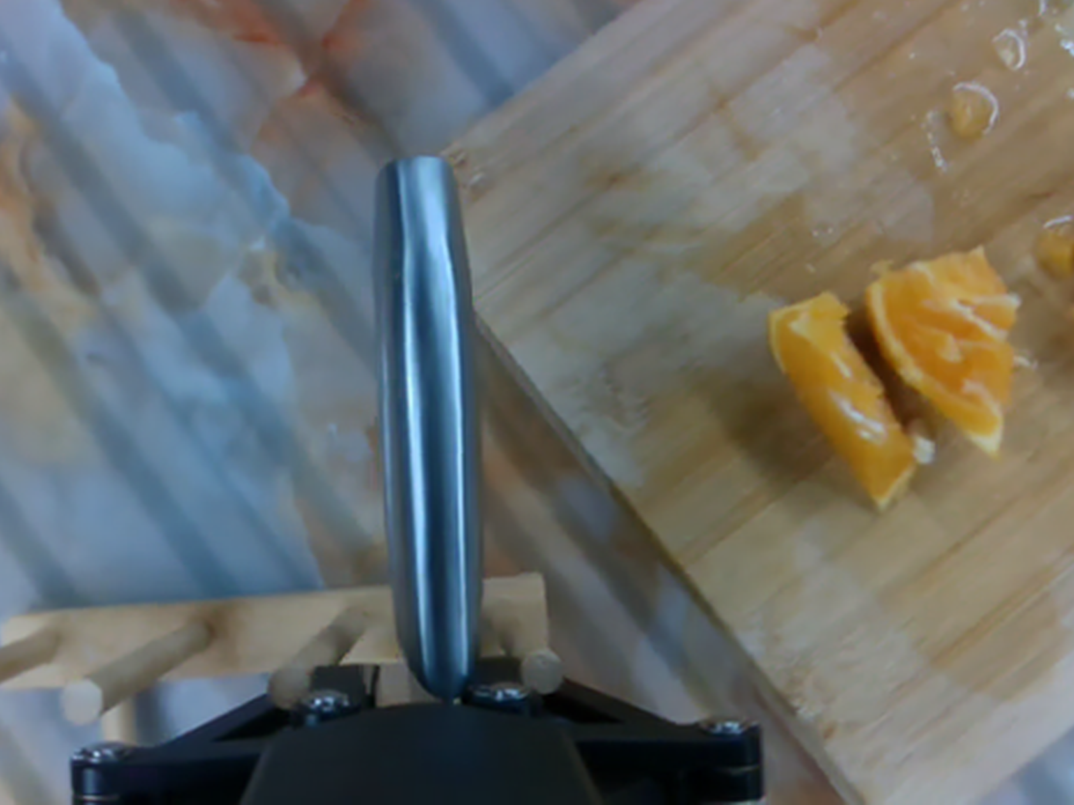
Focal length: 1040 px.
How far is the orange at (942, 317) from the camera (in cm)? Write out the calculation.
Physical span ≈ 4.3 cm
Edges: (907, 268), (1006, 405)
Span in the image = sqrt((1006 - 907)^2 + (405 - 268)^2) = 169 px
Distance = focal length * physical span / span in the image = 1040 * 4.3 / 169 = 26.5 cm
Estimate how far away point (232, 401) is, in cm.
31.4
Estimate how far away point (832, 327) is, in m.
0.278
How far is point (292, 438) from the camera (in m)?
0.313
